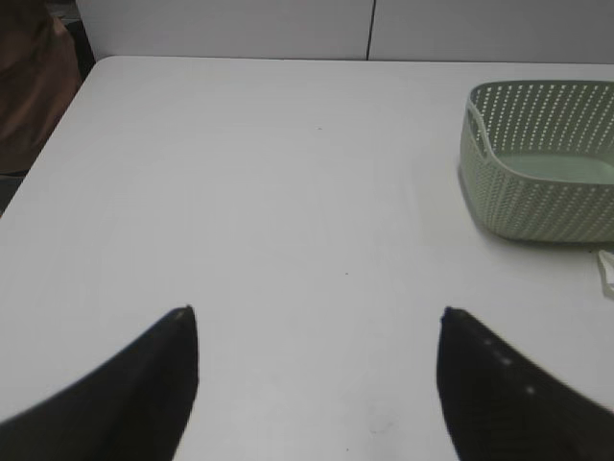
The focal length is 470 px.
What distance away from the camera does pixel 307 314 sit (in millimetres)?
373

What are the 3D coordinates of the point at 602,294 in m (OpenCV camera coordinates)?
(0.243, 0.065, 0.391)

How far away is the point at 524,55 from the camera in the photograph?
0.705 m

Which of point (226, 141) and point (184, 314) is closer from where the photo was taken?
point (184, 314)

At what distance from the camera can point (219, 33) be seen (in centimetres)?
67.3

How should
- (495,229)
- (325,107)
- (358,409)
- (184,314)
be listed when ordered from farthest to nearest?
(325,107) > (495,229) > (358,409) > (184,314)

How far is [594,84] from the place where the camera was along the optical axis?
0.493m

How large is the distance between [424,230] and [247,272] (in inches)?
6.58

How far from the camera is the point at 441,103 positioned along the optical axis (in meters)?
0.593

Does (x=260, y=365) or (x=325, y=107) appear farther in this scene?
(x=325, y=107)

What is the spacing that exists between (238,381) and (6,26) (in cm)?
51.6

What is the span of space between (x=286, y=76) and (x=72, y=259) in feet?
1.193

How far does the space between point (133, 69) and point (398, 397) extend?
1.761ft

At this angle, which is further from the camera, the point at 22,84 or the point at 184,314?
the point at 22,84

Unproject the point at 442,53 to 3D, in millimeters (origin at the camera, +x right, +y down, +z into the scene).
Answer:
(201, -239, 702)

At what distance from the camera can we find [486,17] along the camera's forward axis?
66.6cm

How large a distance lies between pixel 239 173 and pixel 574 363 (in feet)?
1.112

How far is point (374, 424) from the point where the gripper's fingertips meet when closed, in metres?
0.226

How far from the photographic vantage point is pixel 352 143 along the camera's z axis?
0.532 meters

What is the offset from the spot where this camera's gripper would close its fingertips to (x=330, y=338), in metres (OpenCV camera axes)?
(0.016, 0.062, 0.238)

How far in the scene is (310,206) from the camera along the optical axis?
1.507ft

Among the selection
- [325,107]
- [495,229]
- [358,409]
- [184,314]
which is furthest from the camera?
[325,107]

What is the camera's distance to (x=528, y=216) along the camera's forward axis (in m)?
0.400

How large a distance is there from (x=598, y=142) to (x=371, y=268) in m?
0.319

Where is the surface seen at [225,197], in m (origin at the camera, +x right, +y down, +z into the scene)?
(-0.081, -0.017, 0.468)

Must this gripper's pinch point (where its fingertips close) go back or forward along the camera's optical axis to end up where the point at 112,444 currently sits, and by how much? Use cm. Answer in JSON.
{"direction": "back", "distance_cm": 4.7}

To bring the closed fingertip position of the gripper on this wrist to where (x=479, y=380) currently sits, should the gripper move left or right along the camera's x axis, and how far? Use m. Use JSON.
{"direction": "right", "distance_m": 0.032}
